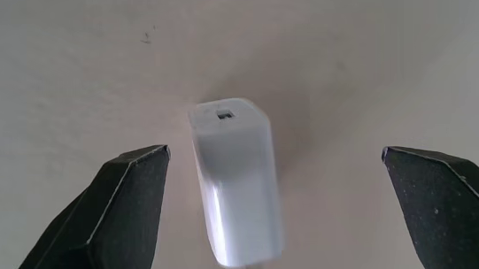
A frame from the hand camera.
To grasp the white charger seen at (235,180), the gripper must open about 2.4 cm.
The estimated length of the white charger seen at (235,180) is 5.7 cm.
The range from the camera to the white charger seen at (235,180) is 10.4 cm.
